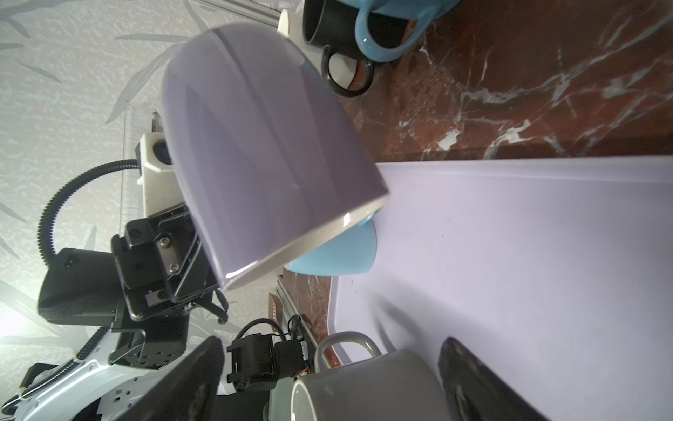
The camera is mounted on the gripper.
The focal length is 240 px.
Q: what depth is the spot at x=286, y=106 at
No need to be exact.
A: 0.09 metres.
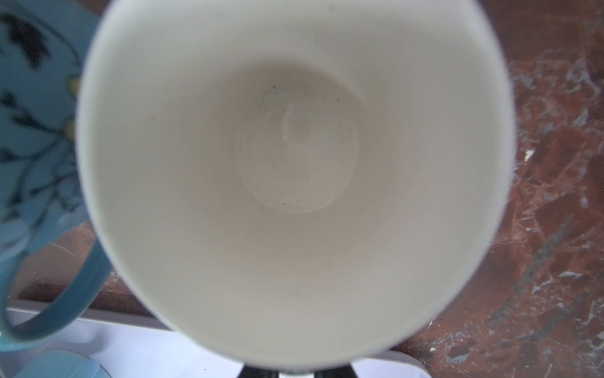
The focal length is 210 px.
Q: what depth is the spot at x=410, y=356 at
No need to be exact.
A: 0.18 metres.
